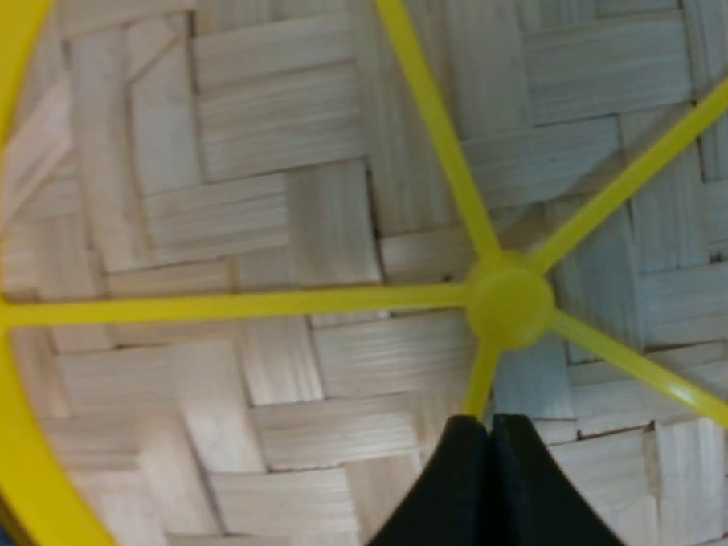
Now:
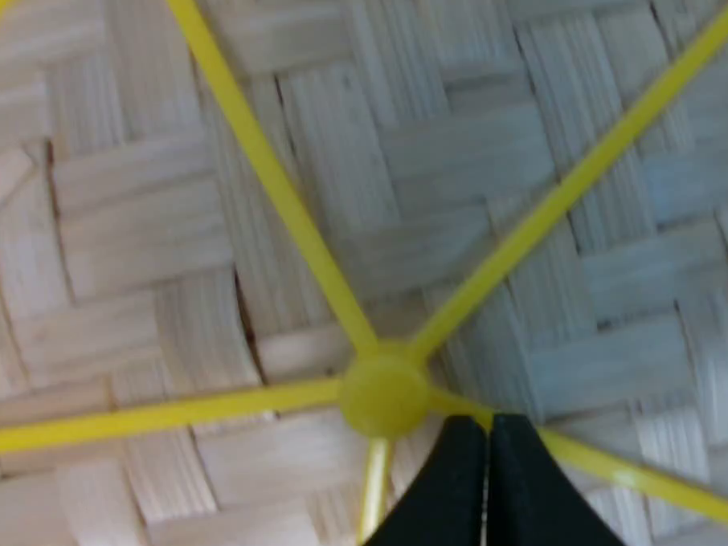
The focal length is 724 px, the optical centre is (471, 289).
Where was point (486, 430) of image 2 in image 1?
on the gripper
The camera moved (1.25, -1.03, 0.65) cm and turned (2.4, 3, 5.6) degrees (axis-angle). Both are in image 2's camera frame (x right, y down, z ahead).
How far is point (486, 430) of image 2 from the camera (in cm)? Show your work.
Same point in image 1: it moves with the camera, so can't triangulate
Estimated depth ≈ 11.2 cm
